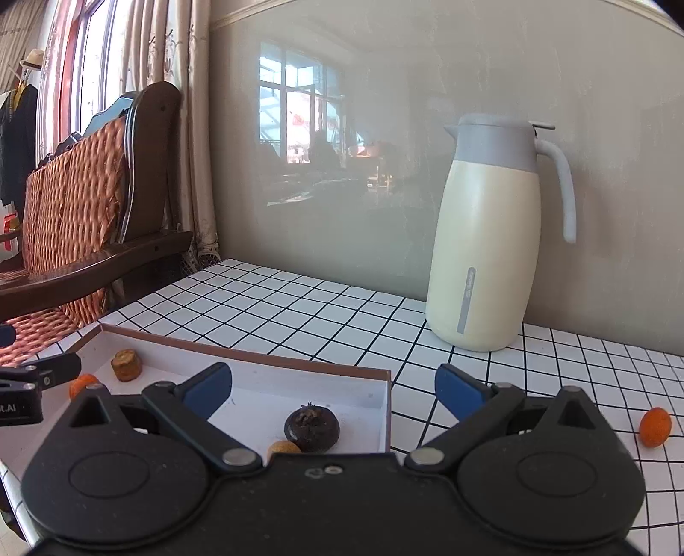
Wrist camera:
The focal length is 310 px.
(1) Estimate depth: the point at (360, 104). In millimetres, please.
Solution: 462 mm.
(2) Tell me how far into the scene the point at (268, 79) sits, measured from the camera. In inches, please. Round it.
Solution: 20 in.
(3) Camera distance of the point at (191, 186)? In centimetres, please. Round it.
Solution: 64 cm.
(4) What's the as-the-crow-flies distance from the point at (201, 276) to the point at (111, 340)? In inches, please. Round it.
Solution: 11 in.
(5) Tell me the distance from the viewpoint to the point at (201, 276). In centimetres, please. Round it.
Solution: 58 cm.
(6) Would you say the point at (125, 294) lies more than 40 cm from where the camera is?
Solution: Yes.
